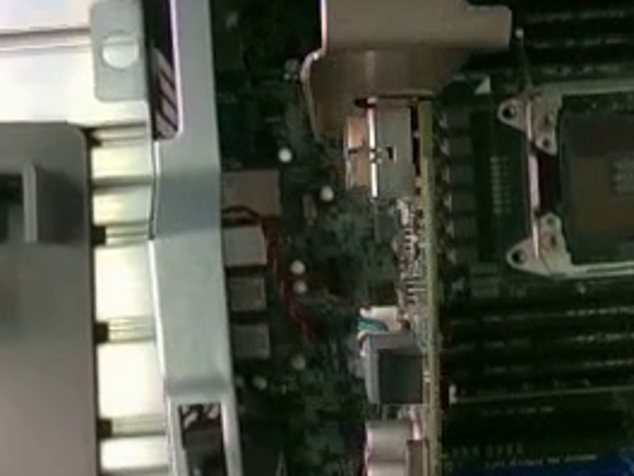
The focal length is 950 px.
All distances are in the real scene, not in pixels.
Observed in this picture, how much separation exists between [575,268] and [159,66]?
0.649 feet

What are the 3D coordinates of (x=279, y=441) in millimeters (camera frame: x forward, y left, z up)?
(347, 14, -76)

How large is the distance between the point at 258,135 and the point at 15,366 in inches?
5.32

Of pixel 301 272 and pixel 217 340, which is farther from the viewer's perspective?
pixel 301 272

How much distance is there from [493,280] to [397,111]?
0.766ft

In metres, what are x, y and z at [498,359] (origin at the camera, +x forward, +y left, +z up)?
(0.364, -0.071, -0.047)

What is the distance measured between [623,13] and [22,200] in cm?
23.6

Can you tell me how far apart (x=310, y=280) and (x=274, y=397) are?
0.158 feet

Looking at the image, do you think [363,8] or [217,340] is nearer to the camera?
[363,8]

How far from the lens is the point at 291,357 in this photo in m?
0.359

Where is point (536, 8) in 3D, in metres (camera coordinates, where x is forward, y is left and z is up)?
(0.369, -0.084, 0.087)

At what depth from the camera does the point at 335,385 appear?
14.40 inches

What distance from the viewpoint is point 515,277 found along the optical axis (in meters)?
0.367

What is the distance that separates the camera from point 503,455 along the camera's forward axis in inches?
14.36

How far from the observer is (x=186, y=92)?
0.774 ft

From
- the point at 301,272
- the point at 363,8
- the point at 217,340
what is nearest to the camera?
the point at 363,8

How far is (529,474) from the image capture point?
1.195ft

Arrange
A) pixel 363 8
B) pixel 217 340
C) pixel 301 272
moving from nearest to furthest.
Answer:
pixel 363 8 → pixel 217 340 → pixel 301 272

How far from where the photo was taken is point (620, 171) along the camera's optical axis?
36.7cm

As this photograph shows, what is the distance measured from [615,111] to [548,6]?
1.89 inches

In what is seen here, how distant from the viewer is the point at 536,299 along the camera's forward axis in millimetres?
366

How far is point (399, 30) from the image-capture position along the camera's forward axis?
0.427 feet
